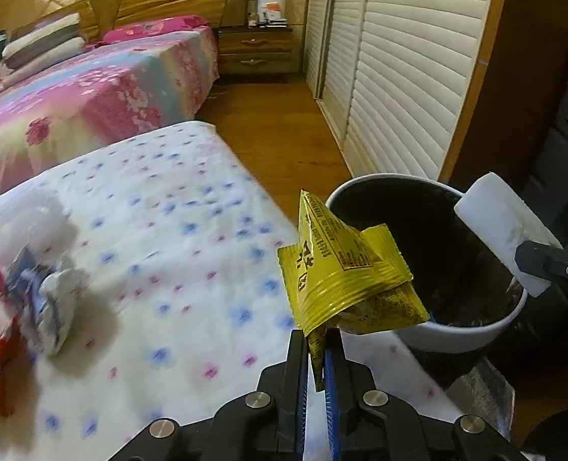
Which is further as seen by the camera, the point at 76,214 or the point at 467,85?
the point at 467,85

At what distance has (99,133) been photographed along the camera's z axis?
0.56m

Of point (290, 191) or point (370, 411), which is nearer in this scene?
point (370, 411)

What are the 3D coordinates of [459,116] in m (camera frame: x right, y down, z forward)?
(0.280, -0.197, 0.438)

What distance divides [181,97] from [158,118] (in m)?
0.28

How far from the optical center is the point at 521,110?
403 millimetres

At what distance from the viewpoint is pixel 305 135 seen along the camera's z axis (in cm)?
144.4

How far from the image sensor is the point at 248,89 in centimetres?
196.0

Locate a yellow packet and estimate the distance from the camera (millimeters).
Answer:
[340, 273], 100 millimeters

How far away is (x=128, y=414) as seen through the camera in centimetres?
11.5

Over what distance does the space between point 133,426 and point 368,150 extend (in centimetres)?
101.2

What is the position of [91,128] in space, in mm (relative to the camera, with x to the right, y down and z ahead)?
(-392, -216, 533)

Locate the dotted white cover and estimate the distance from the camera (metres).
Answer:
[168, 268], 0.186 metres

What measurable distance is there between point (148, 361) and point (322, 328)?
9.4cm

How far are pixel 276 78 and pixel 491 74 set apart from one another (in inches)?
76.25

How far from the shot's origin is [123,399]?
0.396 ft

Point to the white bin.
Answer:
(451,343)

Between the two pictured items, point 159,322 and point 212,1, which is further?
point 212,1

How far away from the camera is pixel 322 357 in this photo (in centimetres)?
10.0

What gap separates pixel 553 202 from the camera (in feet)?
1.40
